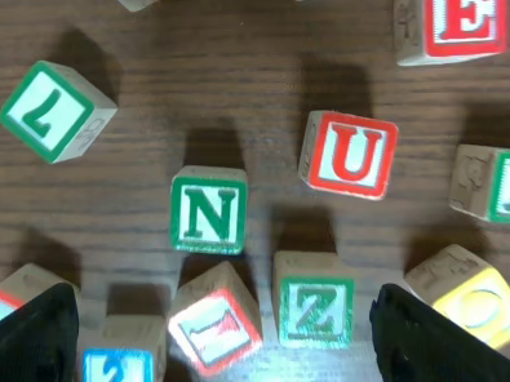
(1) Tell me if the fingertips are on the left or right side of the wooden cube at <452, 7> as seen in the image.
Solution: left
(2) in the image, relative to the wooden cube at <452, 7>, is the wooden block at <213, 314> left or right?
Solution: left
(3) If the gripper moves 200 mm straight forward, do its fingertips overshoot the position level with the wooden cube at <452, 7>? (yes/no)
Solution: yes
